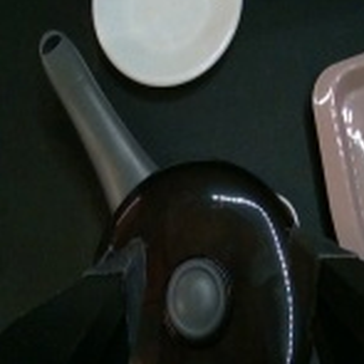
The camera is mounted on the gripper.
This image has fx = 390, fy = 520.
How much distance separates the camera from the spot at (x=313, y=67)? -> 315 millimeters
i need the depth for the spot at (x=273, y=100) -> 312 millimeters
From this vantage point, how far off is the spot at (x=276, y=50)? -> 322 millimeters
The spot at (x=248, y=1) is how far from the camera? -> 335 millimeters
